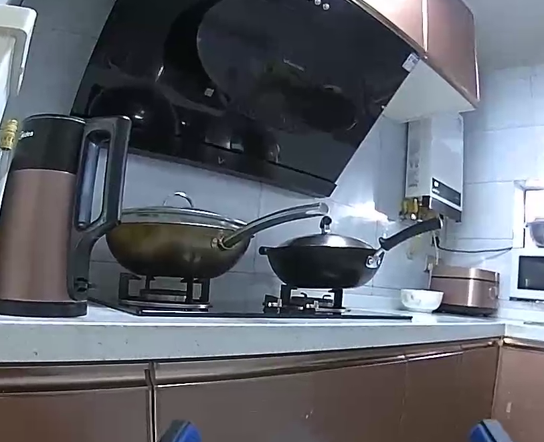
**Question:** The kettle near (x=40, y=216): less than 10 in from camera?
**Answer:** nope

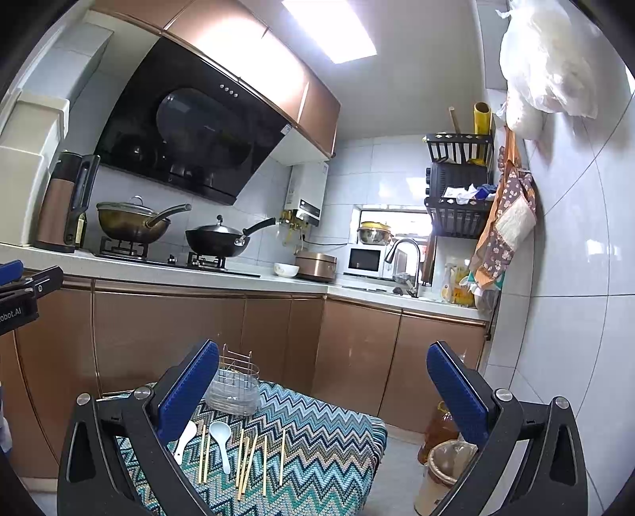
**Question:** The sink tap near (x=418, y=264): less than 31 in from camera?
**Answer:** nope

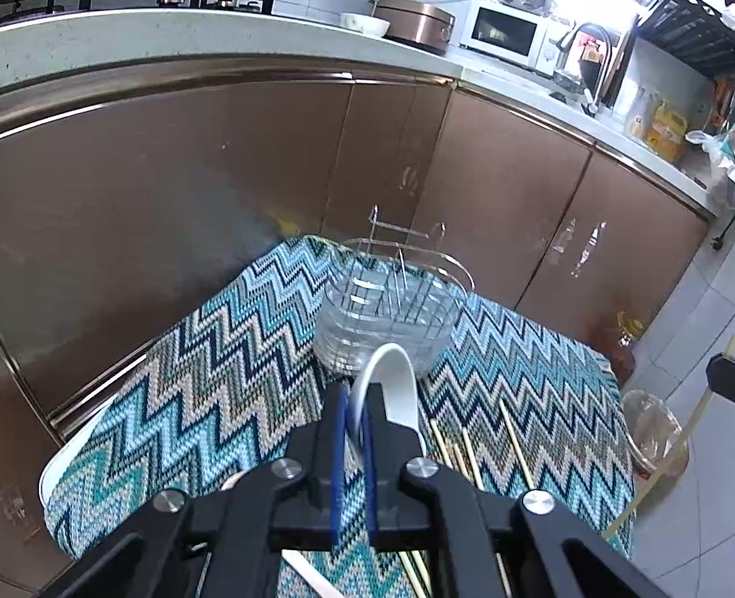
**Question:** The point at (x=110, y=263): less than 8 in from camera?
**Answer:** nope

